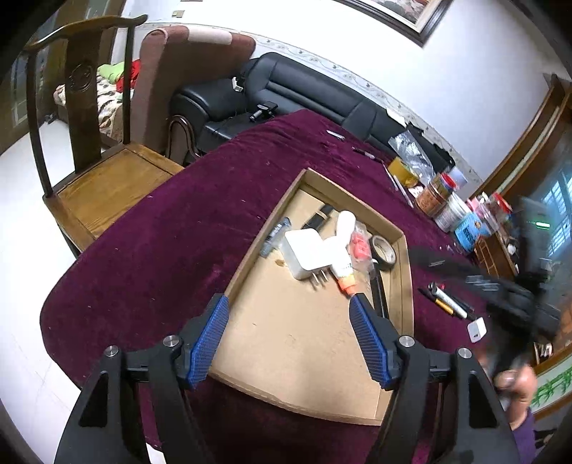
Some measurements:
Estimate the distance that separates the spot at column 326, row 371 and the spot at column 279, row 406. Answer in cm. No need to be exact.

8

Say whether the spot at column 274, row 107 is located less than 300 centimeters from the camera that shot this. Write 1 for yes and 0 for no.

1

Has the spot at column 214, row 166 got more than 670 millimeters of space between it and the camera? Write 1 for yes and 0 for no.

0

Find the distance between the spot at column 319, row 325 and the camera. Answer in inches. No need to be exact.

8

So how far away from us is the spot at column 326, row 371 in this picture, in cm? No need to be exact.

19

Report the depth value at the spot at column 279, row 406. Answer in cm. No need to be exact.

12

